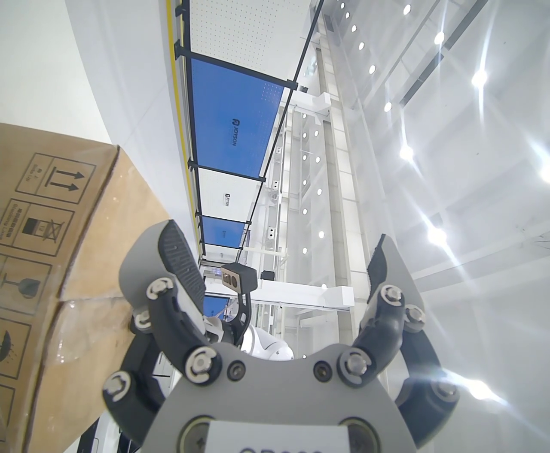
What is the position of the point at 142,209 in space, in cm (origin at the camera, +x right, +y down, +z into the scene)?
(-14.5, -1.8, 21.1)

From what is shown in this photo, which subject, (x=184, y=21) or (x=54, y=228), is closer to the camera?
(x=54, y=228)

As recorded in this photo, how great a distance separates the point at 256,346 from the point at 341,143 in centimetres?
1007.2

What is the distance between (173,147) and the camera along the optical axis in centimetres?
229.5

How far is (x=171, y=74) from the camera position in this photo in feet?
6.048

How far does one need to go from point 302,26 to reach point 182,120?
5.161 ft

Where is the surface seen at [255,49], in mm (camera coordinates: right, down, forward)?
(-229, -1628, 1815)

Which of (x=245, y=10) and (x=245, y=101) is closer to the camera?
(x=245, y=10)

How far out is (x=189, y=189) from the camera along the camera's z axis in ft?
10.771

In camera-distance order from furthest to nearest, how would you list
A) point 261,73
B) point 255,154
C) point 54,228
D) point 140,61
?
1. point 255,154
2. point 261,73
3. point 140,61
4. point 54,228

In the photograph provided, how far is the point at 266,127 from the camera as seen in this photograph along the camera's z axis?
8.245ft

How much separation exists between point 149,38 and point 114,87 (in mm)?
578

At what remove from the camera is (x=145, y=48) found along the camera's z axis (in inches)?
52.72

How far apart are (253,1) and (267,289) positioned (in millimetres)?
6604

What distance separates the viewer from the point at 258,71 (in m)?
1.977

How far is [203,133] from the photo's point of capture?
259.9 cm

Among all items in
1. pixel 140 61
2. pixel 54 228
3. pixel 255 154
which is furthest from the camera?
pixel 255 154

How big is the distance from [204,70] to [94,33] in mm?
1285

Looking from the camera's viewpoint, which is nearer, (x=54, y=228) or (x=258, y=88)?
(x=54, y=228)

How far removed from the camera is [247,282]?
0.314 meters

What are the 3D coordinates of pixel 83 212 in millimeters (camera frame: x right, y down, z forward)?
(-141, -10, 139)

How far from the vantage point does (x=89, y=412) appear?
166 mm

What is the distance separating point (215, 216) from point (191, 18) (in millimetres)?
3109
